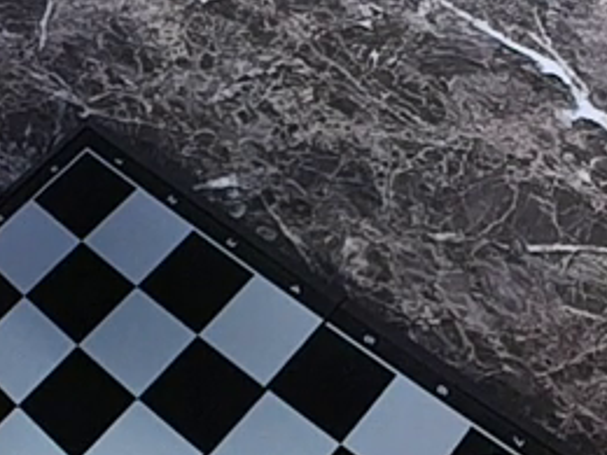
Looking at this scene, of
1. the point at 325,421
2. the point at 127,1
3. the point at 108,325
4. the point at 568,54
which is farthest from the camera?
the point at 127,1

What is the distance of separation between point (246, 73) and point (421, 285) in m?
0.13

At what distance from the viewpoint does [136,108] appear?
361 mm

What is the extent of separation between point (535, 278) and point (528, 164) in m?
0.06

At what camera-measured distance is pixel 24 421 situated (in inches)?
10.55

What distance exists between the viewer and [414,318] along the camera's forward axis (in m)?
0.30

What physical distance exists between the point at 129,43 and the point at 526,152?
0.649 feet

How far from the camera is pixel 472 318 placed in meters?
0.30

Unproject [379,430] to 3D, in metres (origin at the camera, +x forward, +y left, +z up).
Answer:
(0.263, -0.026, -0.068)

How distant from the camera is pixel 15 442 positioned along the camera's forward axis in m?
0.26

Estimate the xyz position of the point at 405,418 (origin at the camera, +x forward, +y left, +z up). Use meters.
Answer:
(0.265, -0.034, -0.065)

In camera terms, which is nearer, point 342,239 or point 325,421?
point 325,421

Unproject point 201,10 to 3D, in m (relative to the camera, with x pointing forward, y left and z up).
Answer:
(0.393, 0.051, 0.110)

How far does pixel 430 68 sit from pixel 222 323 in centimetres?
16.0

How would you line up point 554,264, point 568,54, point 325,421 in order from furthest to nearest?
point 568,54
point 554,264
point 325,421

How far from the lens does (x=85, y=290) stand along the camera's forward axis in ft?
0.97

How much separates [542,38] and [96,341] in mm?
251

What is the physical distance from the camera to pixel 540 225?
319 millimetres

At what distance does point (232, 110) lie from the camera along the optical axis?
358 mm

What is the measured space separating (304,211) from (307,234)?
0.037 feet

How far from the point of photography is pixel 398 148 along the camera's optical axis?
34.3cm

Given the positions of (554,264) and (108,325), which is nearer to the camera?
(108,325)
